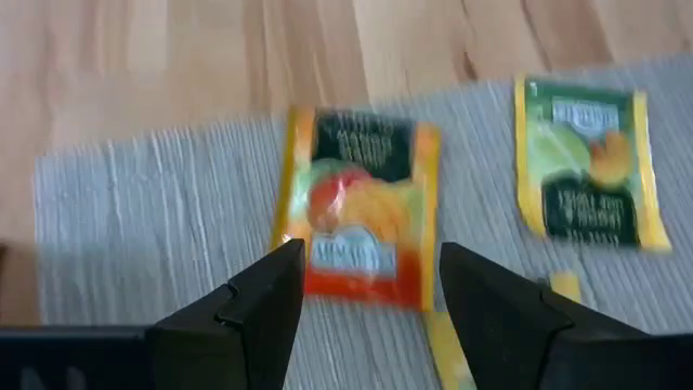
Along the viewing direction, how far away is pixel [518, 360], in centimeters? The depth is 6.8 cm.
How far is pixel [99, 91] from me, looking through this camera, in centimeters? The depth is 15.5 cm.
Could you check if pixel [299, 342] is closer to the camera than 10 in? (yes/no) yes
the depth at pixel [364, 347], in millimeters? Roughly 137 mm from the viewpoint.
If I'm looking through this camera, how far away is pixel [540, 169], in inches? Maybe 6.5 in.
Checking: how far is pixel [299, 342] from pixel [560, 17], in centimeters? roughly 21.9 cm
